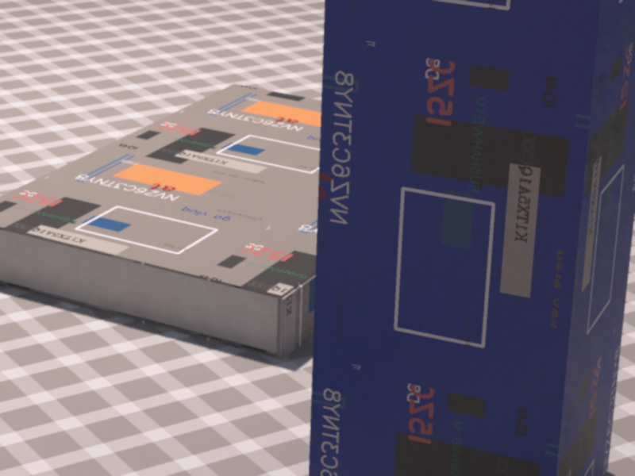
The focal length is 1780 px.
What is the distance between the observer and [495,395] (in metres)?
0.47

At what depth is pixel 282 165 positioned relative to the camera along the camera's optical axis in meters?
0.71

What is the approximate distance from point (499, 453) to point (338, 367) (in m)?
0.05

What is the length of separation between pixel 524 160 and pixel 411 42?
0.132 feet

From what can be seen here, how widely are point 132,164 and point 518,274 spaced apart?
0.28 metres

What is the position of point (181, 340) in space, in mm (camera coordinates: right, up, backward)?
(-47, -35, -609)

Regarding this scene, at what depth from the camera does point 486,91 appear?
437 mm

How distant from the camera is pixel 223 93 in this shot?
79.4cm

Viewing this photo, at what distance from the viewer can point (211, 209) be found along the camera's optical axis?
0.66 metres

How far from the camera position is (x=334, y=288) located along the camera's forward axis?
1.552ft

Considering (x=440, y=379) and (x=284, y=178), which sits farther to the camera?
(x=284, y=178)

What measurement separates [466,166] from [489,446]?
7.7cm

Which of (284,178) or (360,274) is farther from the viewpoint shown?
(284,178)

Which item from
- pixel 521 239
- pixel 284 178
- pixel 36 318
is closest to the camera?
pixel 521 239

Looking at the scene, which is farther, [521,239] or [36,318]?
[36,318]

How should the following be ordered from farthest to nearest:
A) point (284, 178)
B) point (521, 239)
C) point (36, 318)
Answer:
1. point (284, 178)
2. point (36, 318)
3. point (521, 239)

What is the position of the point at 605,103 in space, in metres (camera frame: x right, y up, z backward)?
(0.071, 0.033, -0.442)

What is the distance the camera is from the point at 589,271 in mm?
460

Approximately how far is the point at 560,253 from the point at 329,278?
0.06 metres

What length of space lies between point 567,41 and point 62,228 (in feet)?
0.87

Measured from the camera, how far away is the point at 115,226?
0.64 m

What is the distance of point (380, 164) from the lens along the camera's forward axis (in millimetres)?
455

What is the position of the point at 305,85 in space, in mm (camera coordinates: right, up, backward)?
(-6, 76, -888)
